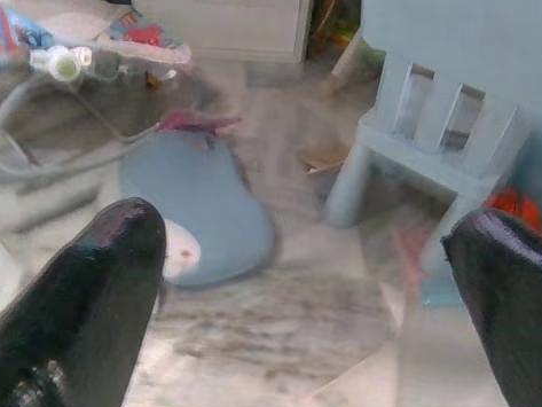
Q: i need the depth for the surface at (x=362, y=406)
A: 810 millimetres
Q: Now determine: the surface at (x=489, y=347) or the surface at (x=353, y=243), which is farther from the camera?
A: The surface at (x=353, y=243)
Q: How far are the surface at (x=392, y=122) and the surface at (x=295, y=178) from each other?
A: 368 millimetres
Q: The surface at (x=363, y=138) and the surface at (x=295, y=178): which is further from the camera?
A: The surface at (x=295, y=178)
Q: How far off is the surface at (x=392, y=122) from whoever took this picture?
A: 878 millimetres
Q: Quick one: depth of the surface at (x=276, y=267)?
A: 990 millimetres
